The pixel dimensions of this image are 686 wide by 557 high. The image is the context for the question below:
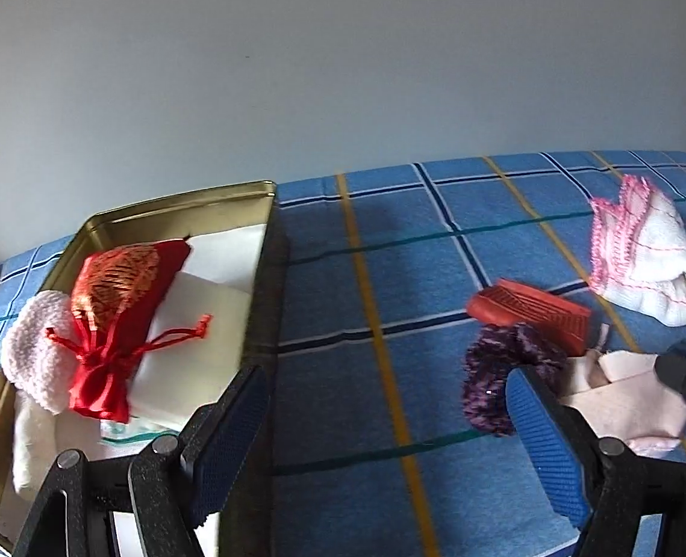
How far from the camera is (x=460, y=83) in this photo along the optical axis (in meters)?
0.314

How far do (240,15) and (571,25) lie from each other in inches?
12.95

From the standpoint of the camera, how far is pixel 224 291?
0.658 ft

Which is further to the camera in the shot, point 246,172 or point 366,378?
point 246,172

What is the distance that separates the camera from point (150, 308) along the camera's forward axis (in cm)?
17.6

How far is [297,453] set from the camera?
0.174m

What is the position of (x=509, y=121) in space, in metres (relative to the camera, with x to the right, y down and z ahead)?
(0.176, -0.171, 0.344)

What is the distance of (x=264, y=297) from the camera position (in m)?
0.206

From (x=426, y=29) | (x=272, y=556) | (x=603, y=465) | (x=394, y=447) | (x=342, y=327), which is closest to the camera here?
(x=603, y=465)

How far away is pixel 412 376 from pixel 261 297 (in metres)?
0.094

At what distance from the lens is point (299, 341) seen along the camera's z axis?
0.226 metres

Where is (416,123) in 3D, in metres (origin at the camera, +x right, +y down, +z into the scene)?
(0.071, -0.155, 0.340)

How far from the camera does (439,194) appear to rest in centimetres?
32.0

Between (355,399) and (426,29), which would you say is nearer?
(355,399)

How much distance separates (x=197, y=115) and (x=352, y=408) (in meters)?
0.290

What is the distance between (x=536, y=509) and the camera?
13.1 centimetres

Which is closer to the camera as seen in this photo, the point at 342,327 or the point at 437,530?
the point at 437,530

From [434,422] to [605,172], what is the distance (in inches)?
14.05

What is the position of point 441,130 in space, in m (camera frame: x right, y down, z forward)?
(0.098, -0.152, 0.347)

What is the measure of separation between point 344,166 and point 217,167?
0.425 ft

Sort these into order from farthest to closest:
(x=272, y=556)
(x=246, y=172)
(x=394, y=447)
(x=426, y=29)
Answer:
(x=246, y=172) → (x=426, y=29) → (x=394, y=447) → (x=272, y=556)

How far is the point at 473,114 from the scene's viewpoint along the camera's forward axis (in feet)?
1.106

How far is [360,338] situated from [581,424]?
15.7 cm
